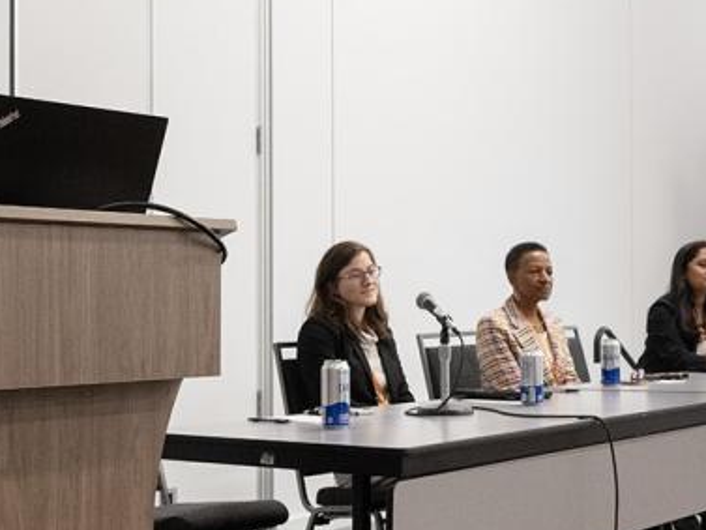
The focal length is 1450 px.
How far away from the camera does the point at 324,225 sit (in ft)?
18.2

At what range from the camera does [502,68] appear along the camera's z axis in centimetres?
651

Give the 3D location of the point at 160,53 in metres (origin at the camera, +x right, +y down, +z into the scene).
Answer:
(-0.66, -0.72, 4.93)

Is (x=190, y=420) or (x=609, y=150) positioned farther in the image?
(x=609, y=150)

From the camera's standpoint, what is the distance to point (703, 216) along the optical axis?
26.0ft

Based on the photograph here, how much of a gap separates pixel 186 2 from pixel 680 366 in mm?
2328

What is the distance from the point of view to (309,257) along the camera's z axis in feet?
18.0

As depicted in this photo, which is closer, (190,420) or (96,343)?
(96,343)

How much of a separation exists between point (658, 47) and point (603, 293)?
1.43 meters

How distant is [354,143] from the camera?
5678 millimetres

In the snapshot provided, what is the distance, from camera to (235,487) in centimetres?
522

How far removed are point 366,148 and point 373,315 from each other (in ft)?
4.31

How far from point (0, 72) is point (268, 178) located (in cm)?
123

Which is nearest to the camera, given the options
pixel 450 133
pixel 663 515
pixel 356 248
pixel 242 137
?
pixel 663 515

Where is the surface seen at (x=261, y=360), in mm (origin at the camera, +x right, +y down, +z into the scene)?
(-336, 349, 5309)

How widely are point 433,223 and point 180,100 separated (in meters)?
1.46

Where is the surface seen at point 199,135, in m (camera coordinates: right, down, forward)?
(-0.54, -0.45, 5.07)

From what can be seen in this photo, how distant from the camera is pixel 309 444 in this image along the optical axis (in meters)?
2.82

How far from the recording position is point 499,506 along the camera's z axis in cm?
292

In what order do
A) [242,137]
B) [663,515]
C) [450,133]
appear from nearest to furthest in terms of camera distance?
[663,515] < [242,137] < [450,133]

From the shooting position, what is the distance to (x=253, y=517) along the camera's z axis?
11.7 feet

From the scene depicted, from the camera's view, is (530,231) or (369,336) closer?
(369,336)

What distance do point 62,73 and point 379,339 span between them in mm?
1311
